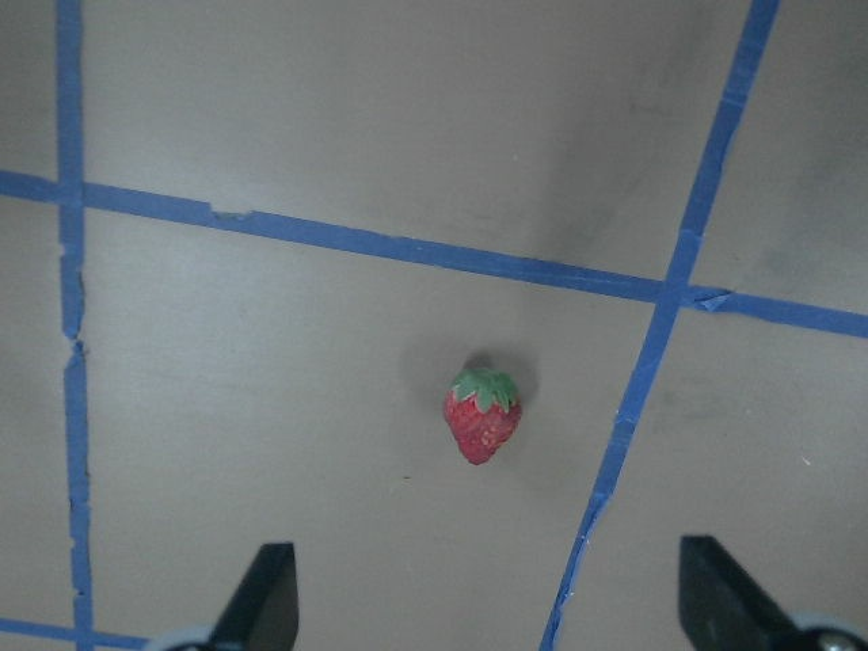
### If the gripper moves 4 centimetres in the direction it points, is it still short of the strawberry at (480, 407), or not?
Yes

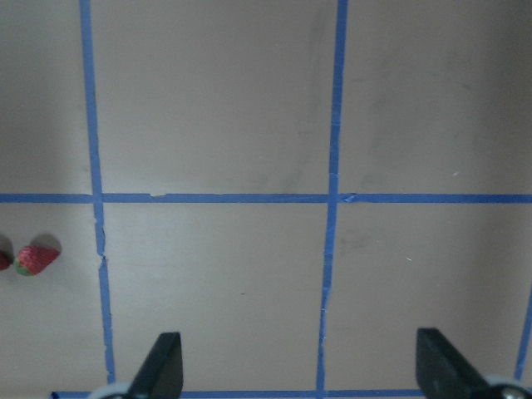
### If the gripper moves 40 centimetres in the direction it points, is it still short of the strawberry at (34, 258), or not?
No

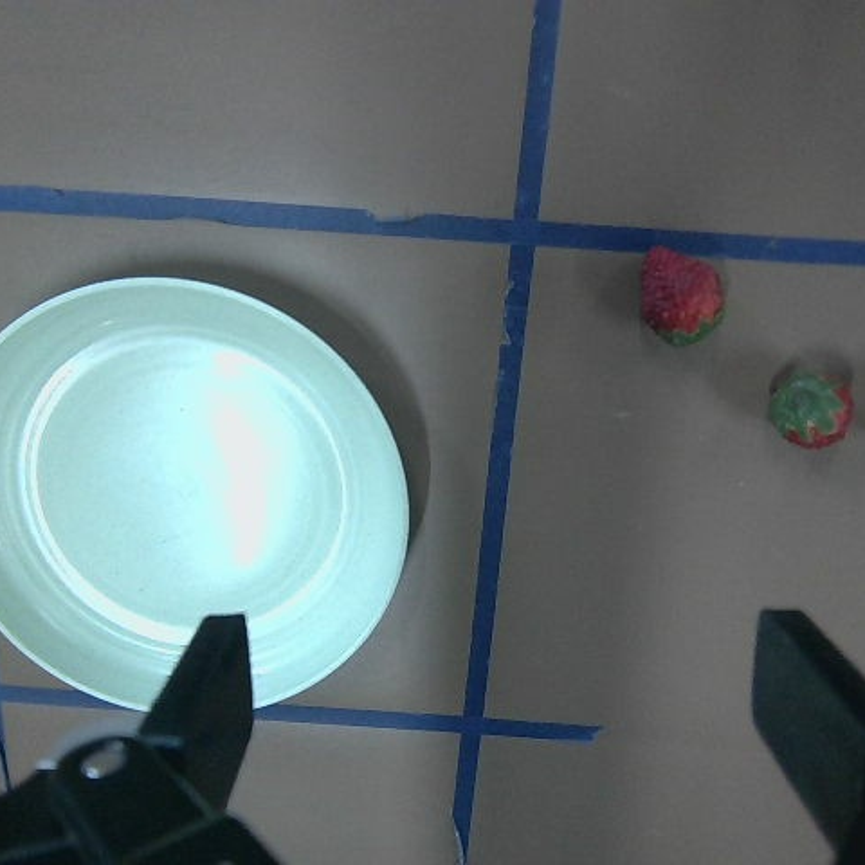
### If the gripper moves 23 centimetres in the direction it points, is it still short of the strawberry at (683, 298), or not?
No

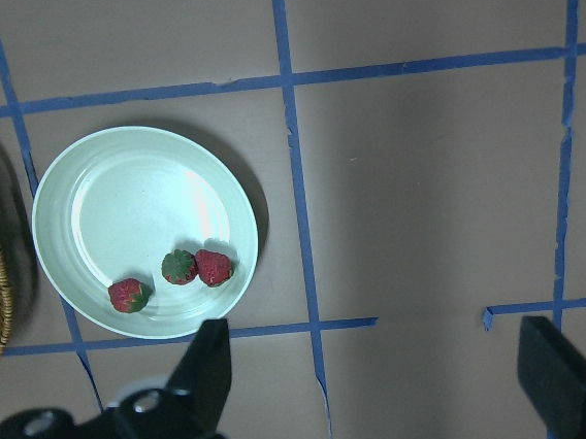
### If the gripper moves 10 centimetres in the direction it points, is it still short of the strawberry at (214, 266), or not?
Yes

